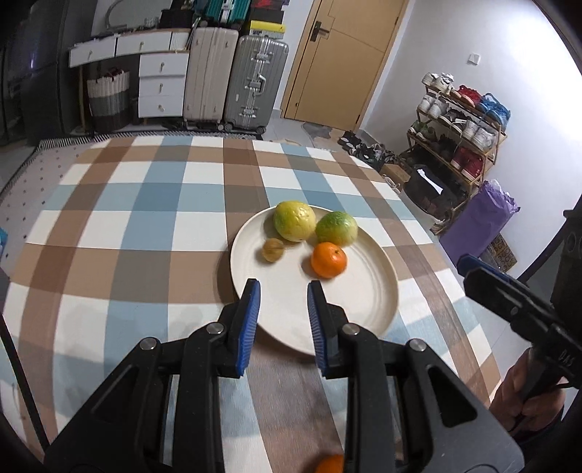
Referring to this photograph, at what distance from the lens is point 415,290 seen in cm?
28.0

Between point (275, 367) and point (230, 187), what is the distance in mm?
261

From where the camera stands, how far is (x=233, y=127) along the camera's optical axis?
1.545 meters

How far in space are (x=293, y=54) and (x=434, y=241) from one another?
1.953 meters

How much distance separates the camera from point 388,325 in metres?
0.201

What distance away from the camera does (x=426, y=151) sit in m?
1.433

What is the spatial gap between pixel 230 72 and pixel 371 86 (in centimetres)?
159.5

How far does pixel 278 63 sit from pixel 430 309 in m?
1.599

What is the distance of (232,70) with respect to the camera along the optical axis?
1222 mm

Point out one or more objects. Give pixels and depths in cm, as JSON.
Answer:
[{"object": "yellow-green fruit", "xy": [294, 221], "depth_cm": 25.0}, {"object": "checked tablecloth", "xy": [145, 233], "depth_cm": 23.2}, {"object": "small brown fruit", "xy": [273, 249], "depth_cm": 23.5}, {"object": "greener fruit", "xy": [337, 229], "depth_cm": 26.0}, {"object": "cream plate", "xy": [367, 302], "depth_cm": 24.4}]

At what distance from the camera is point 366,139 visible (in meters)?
2.242

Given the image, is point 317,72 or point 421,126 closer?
point 421,126

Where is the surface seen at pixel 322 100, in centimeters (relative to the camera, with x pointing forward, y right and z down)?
(204.0, 39.8, -132.5)

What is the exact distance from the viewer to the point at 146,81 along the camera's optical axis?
1076 mm

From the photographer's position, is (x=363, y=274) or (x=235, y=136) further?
(x=235, y=136)

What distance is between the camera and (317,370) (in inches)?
6.99

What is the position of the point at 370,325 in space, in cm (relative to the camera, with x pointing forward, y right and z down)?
(21.7, 9.4, 10.7)

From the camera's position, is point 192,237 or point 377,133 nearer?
point 192,237
